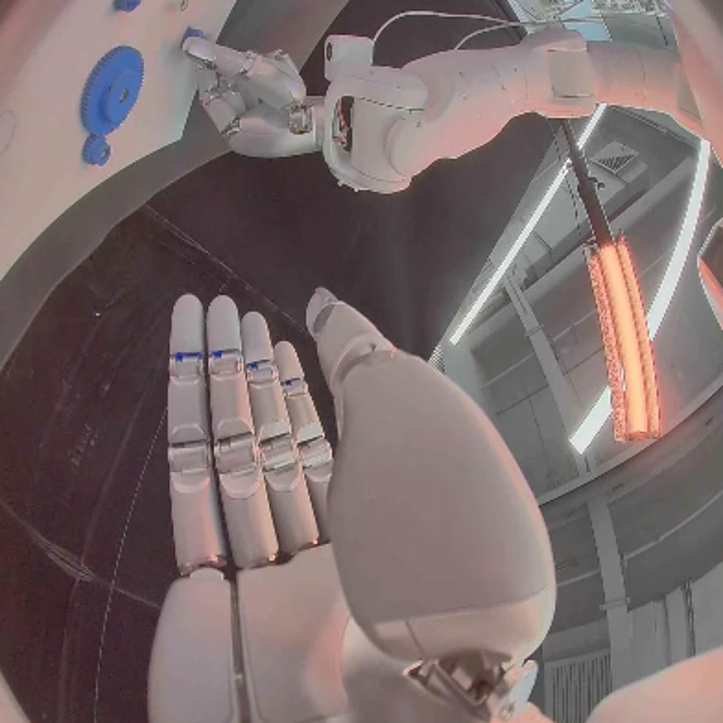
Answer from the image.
<question>For this image, determine the depth of the point at (572, 273). Tell me briefly.</question>
<answer>The point at (572, 273) appears at a camera distance of 2.36 m.</answer>
<question>distance from camera to the point at (438, 244)? Tell me briefly.</question>
<answer>From the lens, the point at (438, 244) is about 1.15 m away.</answer>
<question>I want to know how far the point at (342, 272) is from the camera. Tell me briefly.</question>
<answer>The point at (342, 272) appears at a camera distance of 1.06 m.</answer>
<question>Assess if the point at (502, 222) is at a larger distance from the camera than the point at (581, 364). True or false?</question>
<answer>false</answer>
<question>What's the z-distance of the point at (257, 262) from the camera? Tell me briefly.</question>
<answer>In this image, the depth of the point at (257, 262) is roughly 0.88 m.</answer>
<question>how far away is the point at (526, 290) from the camera in this shot
Tell me briefly.</question>
<answer>Looking through the camera, the point at (526, 290) is about 2.73 m away.</answer>
